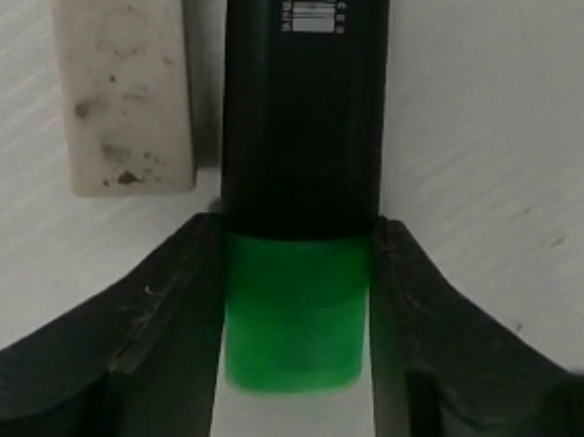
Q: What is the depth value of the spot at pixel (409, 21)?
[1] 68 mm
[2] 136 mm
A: [2] 136 mm
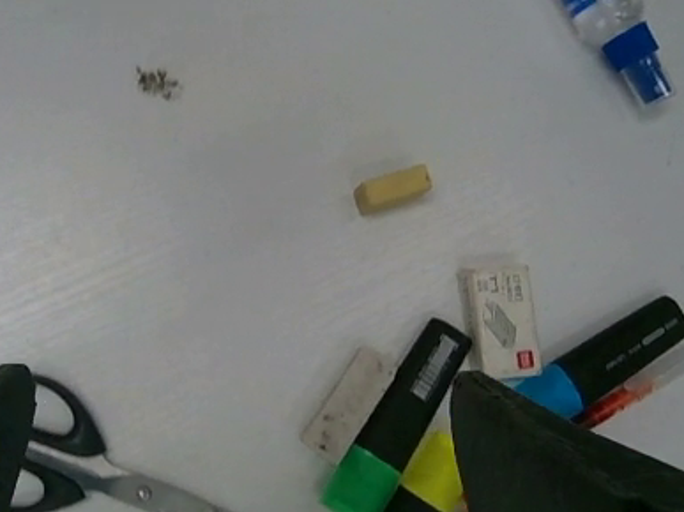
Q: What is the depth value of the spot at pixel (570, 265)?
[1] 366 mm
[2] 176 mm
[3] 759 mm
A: [1] 366 mm
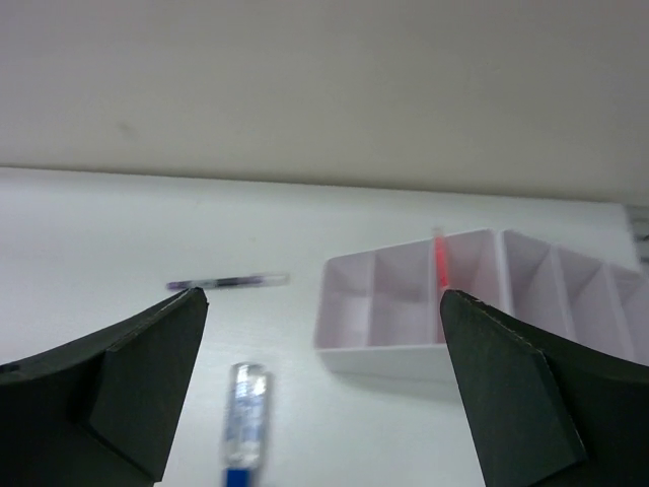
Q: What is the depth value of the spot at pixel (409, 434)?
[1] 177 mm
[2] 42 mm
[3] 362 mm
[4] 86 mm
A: [3] 362 mm
